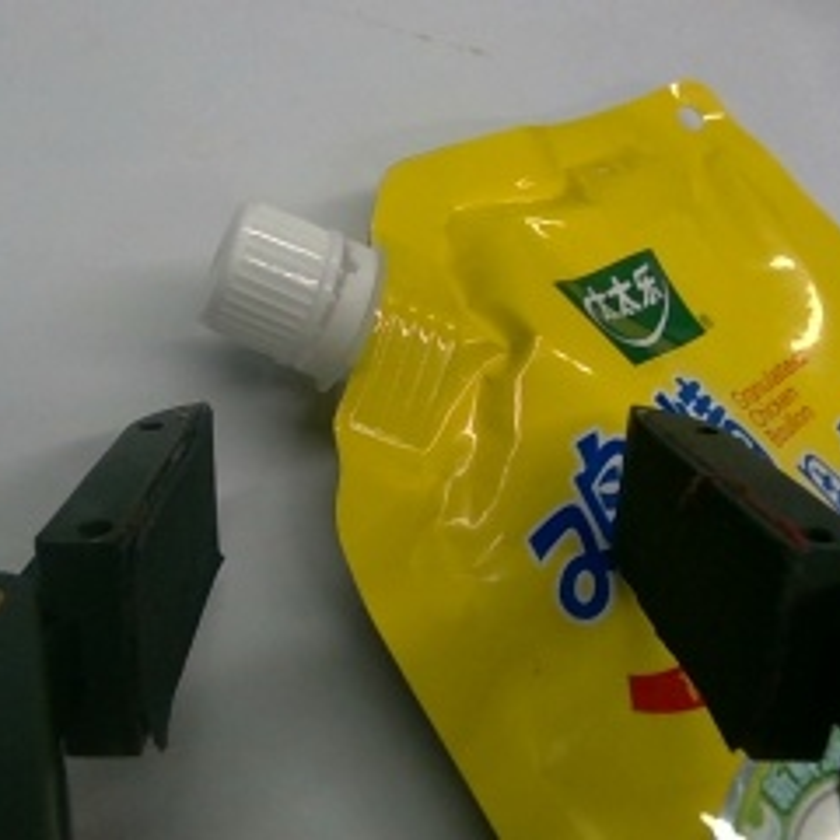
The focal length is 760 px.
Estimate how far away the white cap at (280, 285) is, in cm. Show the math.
Real span ≈ 2.3 cm
Endpoints: (218, 254), (368, 329)
Apparent span = √((368 − 218)² + (329 − 254)²) = 168 px
Depth = focal length × real span / apparent span = 760 × 2.3 / 168 = 10.4 cm
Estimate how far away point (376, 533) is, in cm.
9.9
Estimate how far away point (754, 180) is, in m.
0.17
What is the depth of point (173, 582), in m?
0.08
